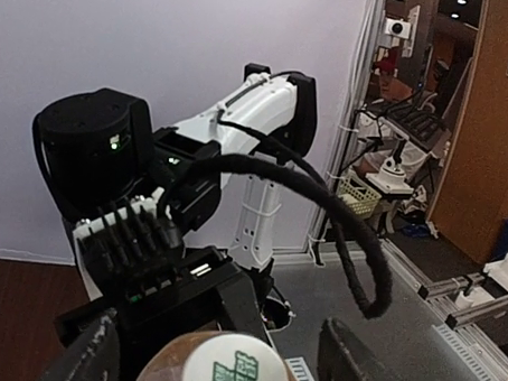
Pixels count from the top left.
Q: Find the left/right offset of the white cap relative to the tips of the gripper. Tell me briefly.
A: Taken left-right from the claw, the white cap is located 4 mm right.
